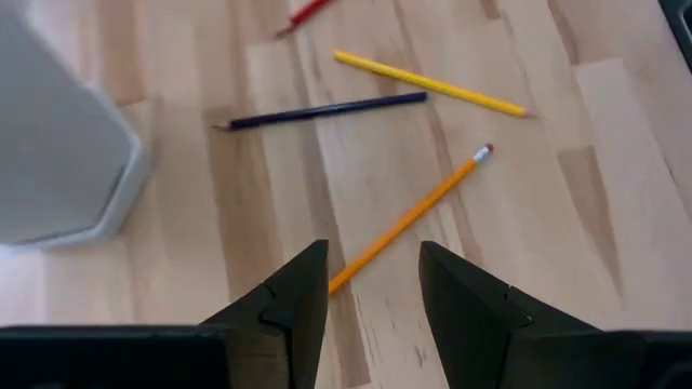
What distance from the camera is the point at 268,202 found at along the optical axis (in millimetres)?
274

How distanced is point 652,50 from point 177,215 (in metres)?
0.421

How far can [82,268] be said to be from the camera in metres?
0.263

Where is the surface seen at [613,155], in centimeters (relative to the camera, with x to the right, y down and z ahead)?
(21.6, -3.5, 28.2)

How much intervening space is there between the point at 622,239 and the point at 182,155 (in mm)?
354

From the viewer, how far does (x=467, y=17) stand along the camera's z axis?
305mm

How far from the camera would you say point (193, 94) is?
0.955 feet

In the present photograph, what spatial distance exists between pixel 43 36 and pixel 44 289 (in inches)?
8.51

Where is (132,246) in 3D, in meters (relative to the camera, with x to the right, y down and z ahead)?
(-0.165, 0.038, 0.266)

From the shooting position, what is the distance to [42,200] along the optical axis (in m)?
0.195

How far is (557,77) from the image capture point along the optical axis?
0.295 meters

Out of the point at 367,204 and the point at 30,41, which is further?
the point at 367,204

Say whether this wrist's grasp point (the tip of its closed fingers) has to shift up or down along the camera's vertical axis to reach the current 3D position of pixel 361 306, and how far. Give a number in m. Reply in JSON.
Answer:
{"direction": "down", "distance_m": 0.062}

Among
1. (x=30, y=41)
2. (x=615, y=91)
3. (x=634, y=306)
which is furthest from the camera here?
(x=615, y=91)

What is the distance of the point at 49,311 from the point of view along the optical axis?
25.7 centimetres

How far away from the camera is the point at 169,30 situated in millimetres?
303

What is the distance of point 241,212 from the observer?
0.272m

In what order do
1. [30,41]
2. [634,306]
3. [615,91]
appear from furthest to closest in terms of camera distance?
[615,91] → [634,306] → [30,41]

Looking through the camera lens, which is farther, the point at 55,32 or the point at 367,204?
the point at 55,32

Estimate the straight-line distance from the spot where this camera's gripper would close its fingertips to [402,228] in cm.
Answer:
16.2

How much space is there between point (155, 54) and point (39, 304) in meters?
0.216

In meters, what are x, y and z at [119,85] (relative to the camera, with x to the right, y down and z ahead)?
(-0.193, -0.094, 0.292)

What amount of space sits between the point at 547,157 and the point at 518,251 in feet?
0.266

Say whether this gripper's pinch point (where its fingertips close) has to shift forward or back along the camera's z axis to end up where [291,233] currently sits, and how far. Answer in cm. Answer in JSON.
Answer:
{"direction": "forward", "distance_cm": 16.0}

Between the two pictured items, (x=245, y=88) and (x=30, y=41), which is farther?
(x=245, y=88)

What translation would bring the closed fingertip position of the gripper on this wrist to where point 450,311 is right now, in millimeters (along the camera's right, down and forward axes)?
(14, 8, -26)

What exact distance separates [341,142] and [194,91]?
5.17 inches
